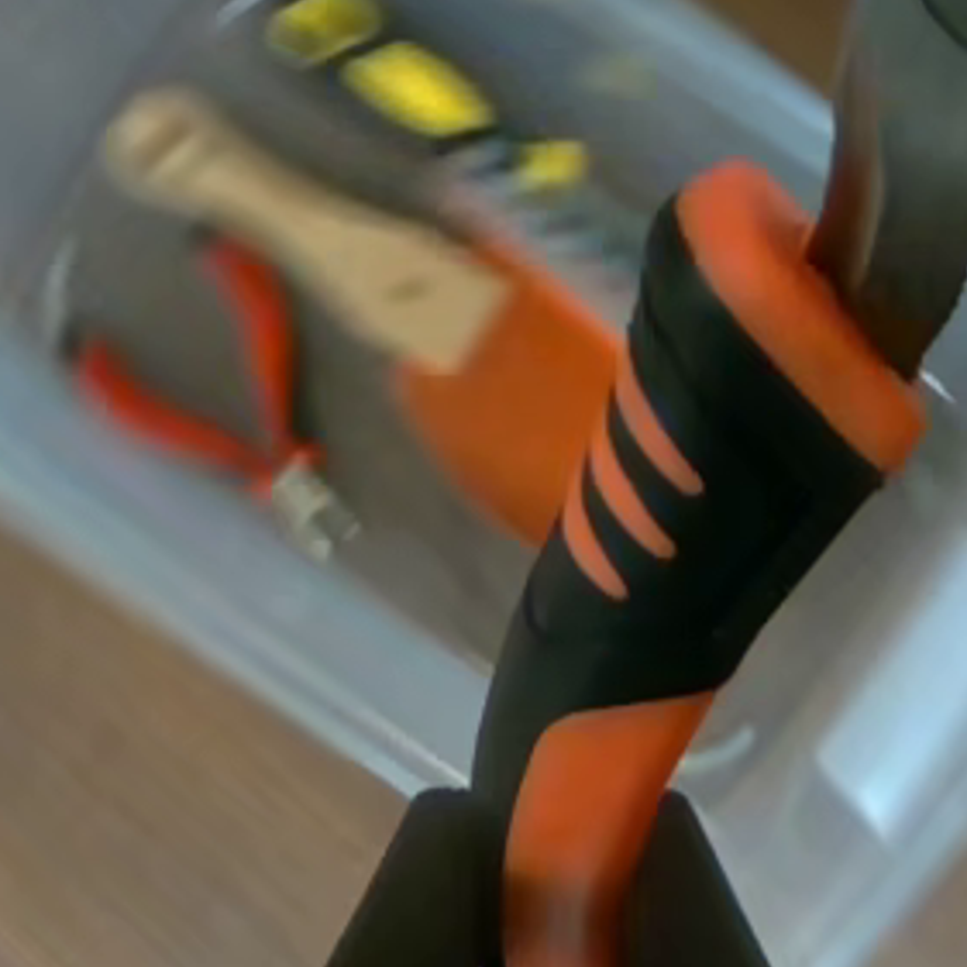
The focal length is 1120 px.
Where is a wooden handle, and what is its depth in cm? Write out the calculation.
Position in the image: (414, 294)
Opposite edges: (121, 114), (479, 333)
Size in pixels = √((479 - 121)² + (333 - 114)²) = 420 px
Physical size ≈ 13.7 cm
Depth = focal length · physical size / size in pixels = 1120 · 13.7 / 420 = 36.5 cm
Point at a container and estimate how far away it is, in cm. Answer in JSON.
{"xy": [927, 665], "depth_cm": 36.1}
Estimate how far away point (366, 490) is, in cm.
36.3
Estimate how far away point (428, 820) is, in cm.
8.5
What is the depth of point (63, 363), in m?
0.365
